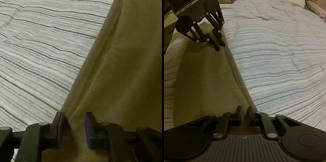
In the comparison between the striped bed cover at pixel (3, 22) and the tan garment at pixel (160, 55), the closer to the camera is the tan garment.
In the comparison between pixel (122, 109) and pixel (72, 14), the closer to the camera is pixel (122, 109).
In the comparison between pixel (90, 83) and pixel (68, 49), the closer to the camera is pixel (90, 83).
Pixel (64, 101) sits 17 cm from the camera.
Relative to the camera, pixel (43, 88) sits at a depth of 18 cm.
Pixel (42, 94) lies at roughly 18 cm from the camera.
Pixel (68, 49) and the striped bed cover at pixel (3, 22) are 13 cm apart.
